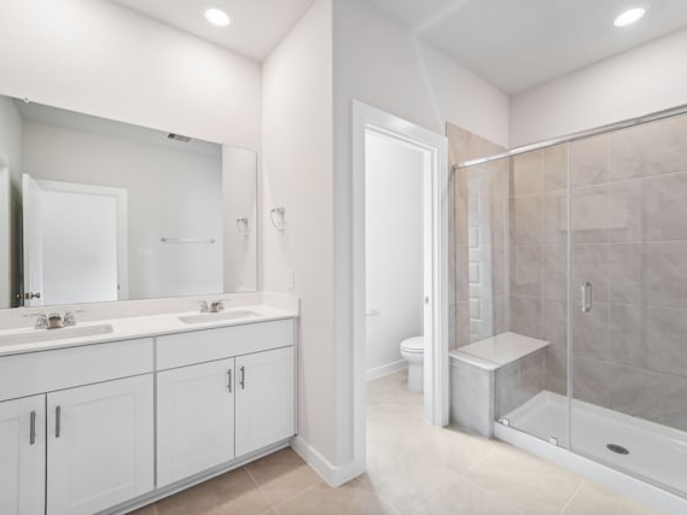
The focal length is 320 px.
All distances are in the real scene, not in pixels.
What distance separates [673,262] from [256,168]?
2937 mm

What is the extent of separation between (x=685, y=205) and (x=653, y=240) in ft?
0.86

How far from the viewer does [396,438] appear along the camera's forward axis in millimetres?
2176

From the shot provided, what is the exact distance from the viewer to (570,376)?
2206mm

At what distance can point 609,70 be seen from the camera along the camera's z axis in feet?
7.88

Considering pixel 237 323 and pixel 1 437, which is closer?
pixel 1 437

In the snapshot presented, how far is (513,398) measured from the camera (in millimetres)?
2295

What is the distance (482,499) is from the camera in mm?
1593

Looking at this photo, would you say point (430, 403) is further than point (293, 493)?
Yes

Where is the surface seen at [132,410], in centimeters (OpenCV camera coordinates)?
(-99, 72, 153)

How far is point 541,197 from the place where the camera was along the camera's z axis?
8.09 ft

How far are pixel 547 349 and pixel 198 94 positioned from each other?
317 cm

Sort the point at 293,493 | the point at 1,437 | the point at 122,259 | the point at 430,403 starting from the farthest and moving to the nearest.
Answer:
the point at 430,403 > the point at 122,259 > the point at 293,493 > the point at 1,437

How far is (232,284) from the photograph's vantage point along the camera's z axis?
2.38 meters

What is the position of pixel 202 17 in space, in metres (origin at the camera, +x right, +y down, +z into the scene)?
(-0.88, -1.50, 2.02)

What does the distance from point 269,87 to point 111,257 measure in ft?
5.13

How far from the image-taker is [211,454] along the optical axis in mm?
1737

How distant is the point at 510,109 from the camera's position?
9.91ft

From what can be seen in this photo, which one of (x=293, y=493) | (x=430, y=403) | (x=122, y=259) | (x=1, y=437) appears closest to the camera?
(x=1, y=437)

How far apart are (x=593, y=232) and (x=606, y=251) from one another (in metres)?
0.16

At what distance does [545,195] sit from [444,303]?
116 centimetres

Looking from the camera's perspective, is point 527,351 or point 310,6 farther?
point 527,351

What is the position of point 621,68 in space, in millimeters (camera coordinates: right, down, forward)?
(2090, -1426, 2343)
